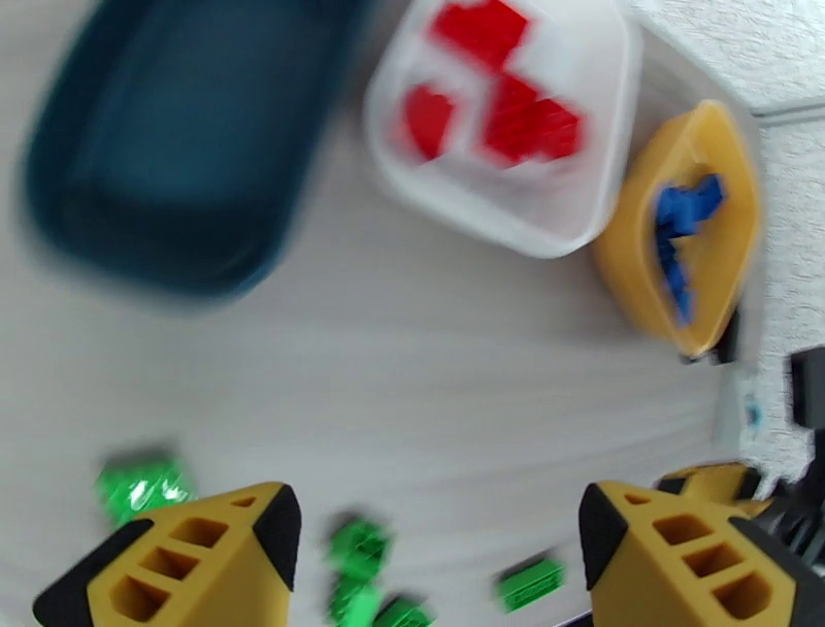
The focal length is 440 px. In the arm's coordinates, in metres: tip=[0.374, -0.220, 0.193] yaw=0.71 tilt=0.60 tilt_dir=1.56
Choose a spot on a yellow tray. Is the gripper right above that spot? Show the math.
Yellow tray: pixel (639, 238)
Spot straight below the gripper: (302, 377)
Error right in the image ≈ 0.219 m
Error up in the image ≈ 0.091 m
Image right, in the arm's axes = (cos(yaw), sin(yaw)) = (cos(0.71), sin(0.71)) = (0.758, 0.652)
Image up, in the arm's axes = (-sin(yaw), cos(yaw)) = (-0.652, 0.758)
Move = error right × image right + error up × image up = 0.219 × (0.758, 0.652) + 0.091 × (-0.652, 0.758) = (0.107, 0.212) m
Goal = tip + move = (0.374, -0.220) + (0.107, 0.212) = (0.481, -0.008) m
Distance to move = √(0.107² + 0.212²) = 0.237 m
Lined up (within 0.02 m)? 0.237 ≥ 0.02, so no
